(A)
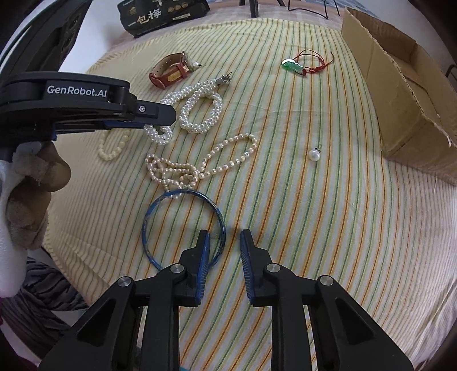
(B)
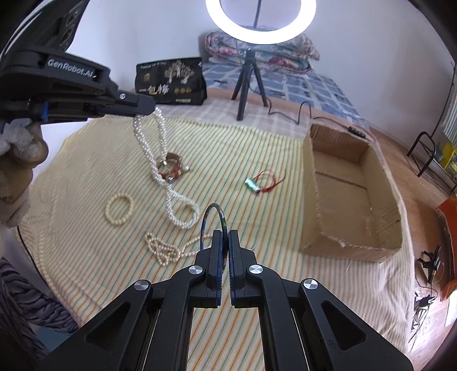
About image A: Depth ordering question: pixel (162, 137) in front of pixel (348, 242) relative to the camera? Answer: no
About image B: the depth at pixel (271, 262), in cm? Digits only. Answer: 20.6
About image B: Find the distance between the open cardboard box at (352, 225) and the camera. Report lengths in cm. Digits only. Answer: 22.8
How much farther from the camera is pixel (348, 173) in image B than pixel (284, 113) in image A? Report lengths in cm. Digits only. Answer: 17.1
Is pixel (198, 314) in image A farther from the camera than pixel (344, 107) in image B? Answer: no
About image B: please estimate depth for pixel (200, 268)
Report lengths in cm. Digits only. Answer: 7.7
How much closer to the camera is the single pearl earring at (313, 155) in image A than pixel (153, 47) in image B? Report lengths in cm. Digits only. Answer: 43.8
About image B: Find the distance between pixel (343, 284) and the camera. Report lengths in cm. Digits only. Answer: 17.7
